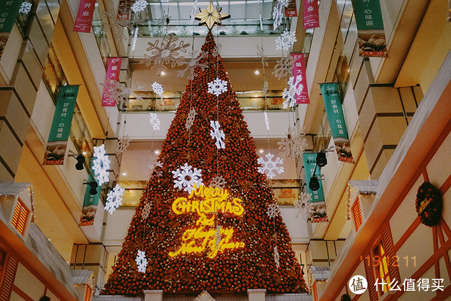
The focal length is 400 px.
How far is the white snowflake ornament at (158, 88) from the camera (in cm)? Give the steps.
Endpoints: (151, 85), (163, 92)
Actual size ≈ 29.5 cm
Size in the image = √((163 − 151)² + (92 − 85)²) = 14 px
Distance = focal length × actual size ÷ size in the image = 400 × 29.5 ÷ 14 = 842.9 cm
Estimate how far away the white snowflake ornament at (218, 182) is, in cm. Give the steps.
Endpoints: (209, 182), (226, 182)
Actual size ≈ 37.6 cm
Size in the image = 226 − 209 = 17 px
Distance = focal length × actual size ÷ size in the image = 400 × 37.6 ÷ 17 = 884.7 cm
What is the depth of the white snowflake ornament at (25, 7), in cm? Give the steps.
Endpoints: (27, 1), (23, 14)
Actual size ≈ 21.4 cm
Size in the image = √((27 − 23)² + (14 − 1)²) = 14 px
Distance = focal length × actual size ÷ size in the image = 400 × 21.4 ÷ 14 = 611.4 cm
